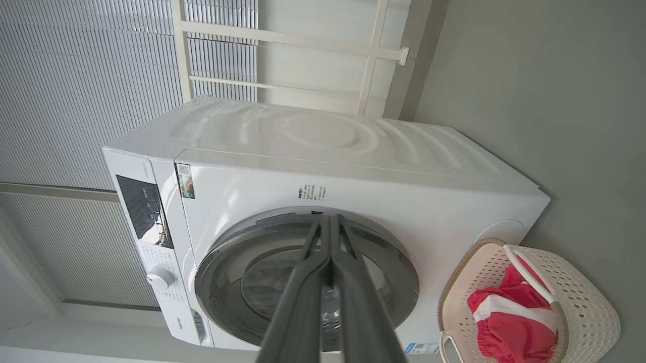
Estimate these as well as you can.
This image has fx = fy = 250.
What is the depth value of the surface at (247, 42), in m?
I'd estimate 1.160 m.

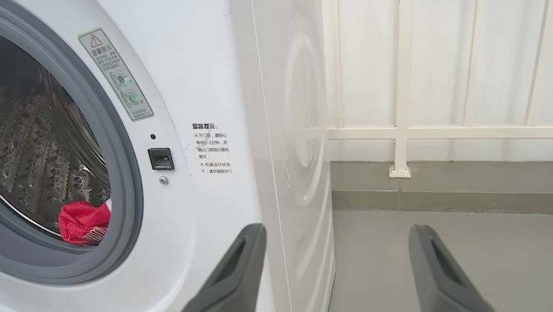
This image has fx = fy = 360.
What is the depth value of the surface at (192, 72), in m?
I'd estimate 0.326 m.

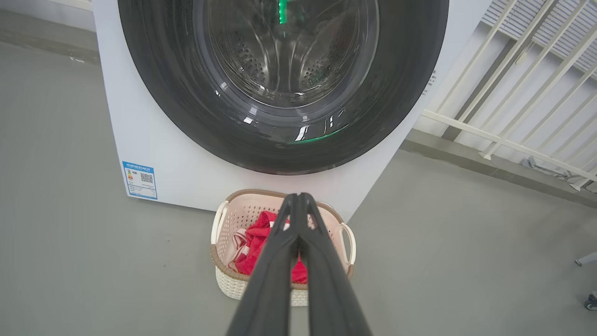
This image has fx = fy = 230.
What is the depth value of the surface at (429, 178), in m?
I'd estimate 1.332 m.

